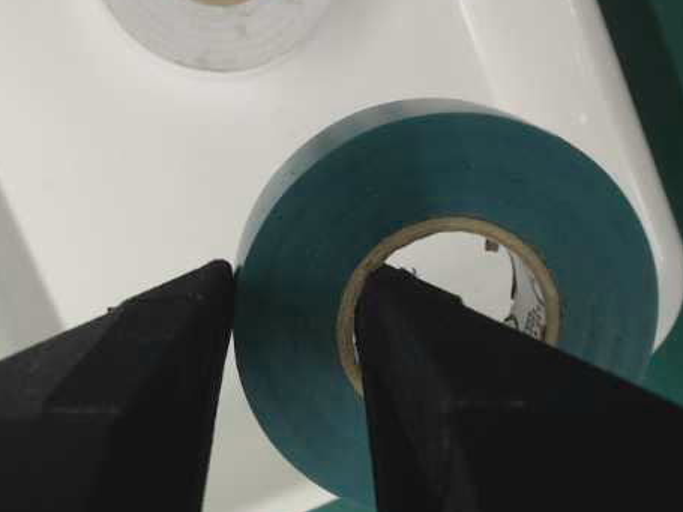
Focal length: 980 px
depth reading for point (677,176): 13.0 inches
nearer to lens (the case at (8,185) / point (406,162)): Point (406,162)
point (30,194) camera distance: 11.7 inches
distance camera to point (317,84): 12.1 inches
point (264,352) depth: 5.7 inches
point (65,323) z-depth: 11.9 inches
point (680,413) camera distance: 3.5 inches
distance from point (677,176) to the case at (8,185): 8.6 inches
